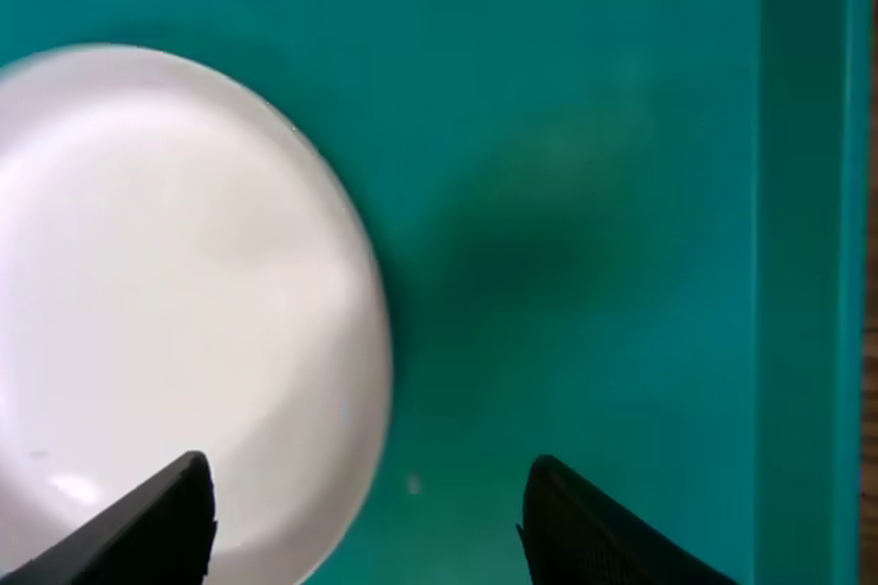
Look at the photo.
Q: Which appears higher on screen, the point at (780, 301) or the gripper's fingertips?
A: The point at (780, 301)
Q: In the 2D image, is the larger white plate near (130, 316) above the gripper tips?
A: Yep
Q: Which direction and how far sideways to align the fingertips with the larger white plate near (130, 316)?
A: Left by 8.2 cm
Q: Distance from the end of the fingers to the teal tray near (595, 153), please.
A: 11.3 cm
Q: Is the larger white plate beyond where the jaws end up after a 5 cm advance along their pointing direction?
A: Yep
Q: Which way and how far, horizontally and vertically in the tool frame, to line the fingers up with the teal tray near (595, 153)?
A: Right by 6.5 cm, up by 4.4 cm
